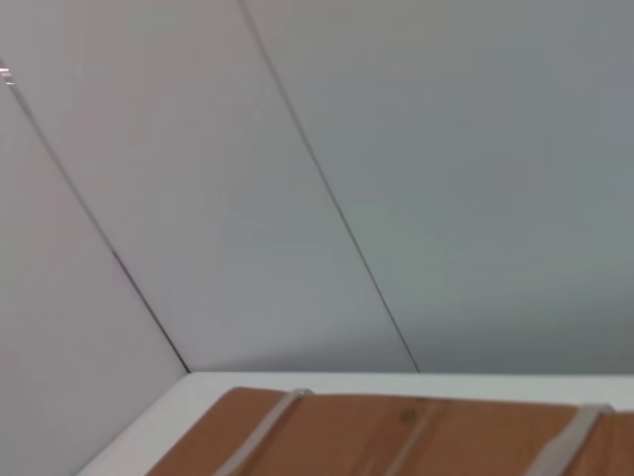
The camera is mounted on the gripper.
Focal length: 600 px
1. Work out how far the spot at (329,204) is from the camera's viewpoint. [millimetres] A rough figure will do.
676 mm
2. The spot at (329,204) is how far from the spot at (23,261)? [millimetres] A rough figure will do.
490 mm
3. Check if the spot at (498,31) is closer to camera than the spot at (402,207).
yes
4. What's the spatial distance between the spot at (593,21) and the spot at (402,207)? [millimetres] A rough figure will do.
247 mm
